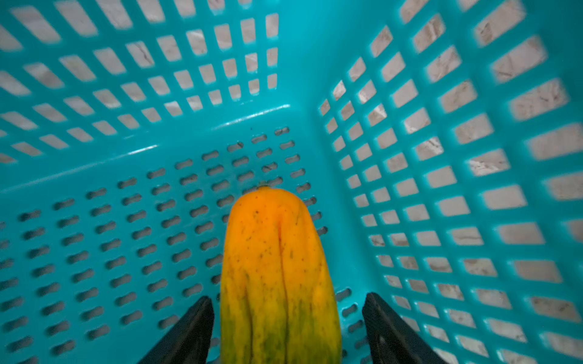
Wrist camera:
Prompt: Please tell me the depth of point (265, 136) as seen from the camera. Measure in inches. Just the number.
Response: 5.1

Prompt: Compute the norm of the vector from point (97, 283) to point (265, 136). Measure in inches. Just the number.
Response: 4.5

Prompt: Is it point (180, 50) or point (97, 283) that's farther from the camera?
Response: point (97, 283)

